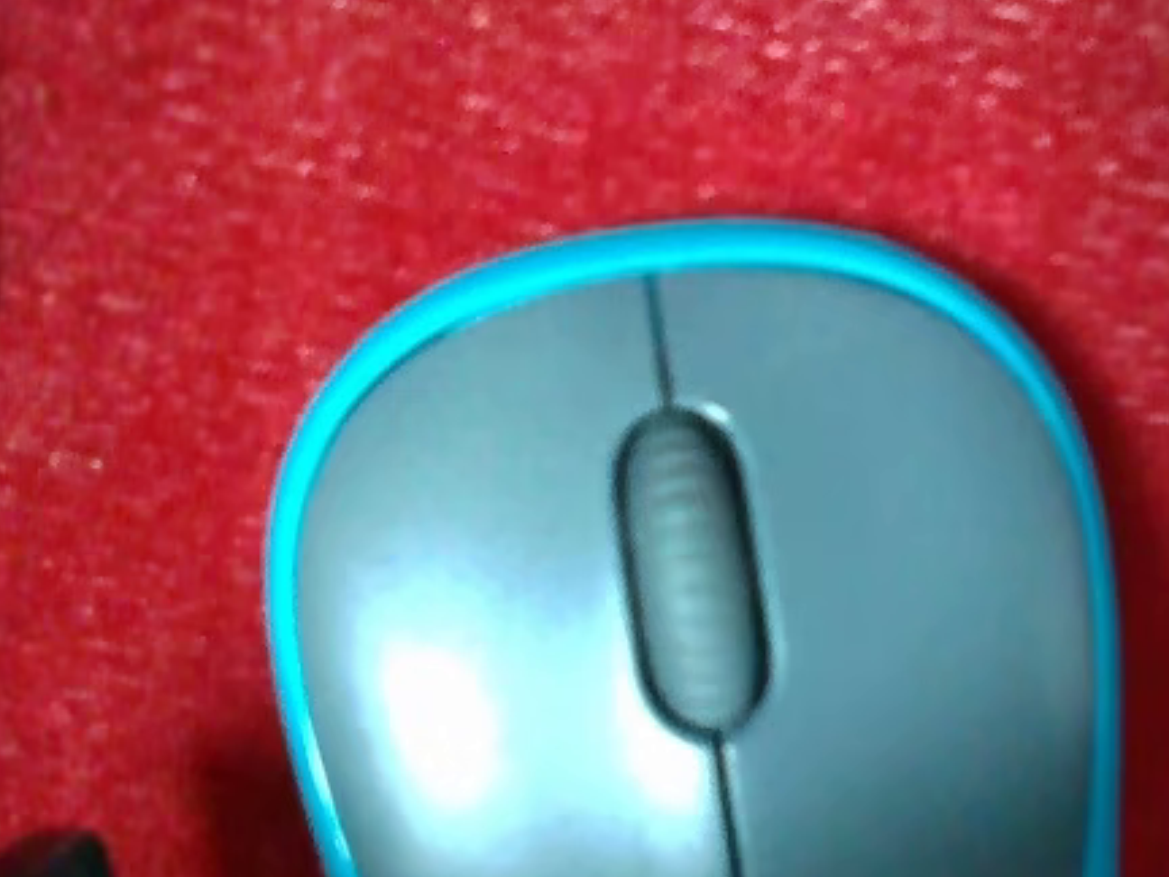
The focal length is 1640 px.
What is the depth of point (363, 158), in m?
0.11
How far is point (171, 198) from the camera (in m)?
0.11
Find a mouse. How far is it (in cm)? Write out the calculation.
Location: (696, 613)
Endpoints: (277, 693), (1119, 687)
Apparent size = sqrt((1119 - 277)**2 + (693 - 687)**2) = 842 px
True size ~ 5.7 cm
Distance = focal length * true size / apparent size = 1640 * 5.7 / 842 = 11.1 cm
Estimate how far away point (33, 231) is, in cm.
11.3
